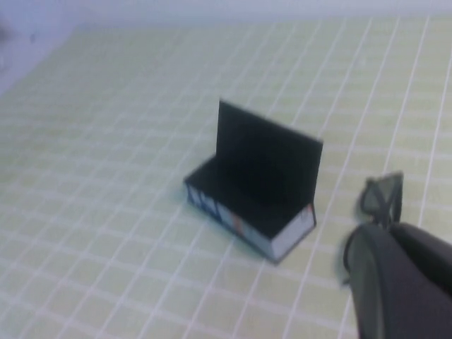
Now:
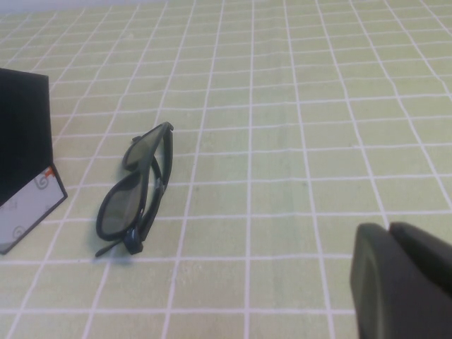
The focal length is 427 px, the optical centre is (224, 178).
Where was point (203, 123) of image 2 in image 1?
[431, 173]
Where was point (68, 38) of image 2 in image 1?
[306, 59]
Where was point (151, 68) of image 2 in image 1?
[382, 102]
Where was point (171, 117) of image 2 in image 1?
[401, 161]
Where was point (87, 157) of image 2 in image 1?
[329, 192]
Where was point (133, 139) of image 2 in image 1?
[367, 180]
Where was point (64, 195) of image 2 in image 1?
[314, 224]
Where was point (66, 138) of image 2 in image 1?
hidden
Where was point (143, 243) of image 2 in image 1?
hidden
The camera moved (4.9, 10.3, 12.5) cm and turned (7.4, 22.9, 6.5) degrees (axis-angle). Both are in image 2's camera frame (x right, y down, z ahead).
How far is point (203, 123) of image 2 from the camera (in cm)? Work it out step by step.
Match in image 1: (431, 173)
Lens distortion: small
Corrected for the turn = (431, 173) rotated by (-7.4, -22.9, -6.5) degrees = (248, 215)
Disparity in y = 215 - 123 = 92 px
Pixels from centre = 215 - 178 = 37 px
Depth = (focal length * move down - pixels from centre * move ahead) / disparity = (427 * 10.3 - 37 * 12.5) / 92 = (4398.1 - 462.5) / 92 = 3935.6 / 92 = 42.8 cm
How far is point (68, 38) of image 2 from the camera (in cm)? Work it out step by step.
Match in image 1: (306, 59)
Lens distortion: small
Corrected for the turn = (306, 59) rotated by (-7.4, -22.9, -6.5) degrees = (122, 118)
Disparity in y = 118 - 38 = 80 px
Pixels from centre = 118 - 178 = -60 px
Depth = (focal length * move down - pixels from centre * move ahead) / disparity = (427 * 10.3 - (-60) * 12.5) / 80 = (4398.1 - (-750)) / 80 = 5148.1 / 80 = 64.4 cm
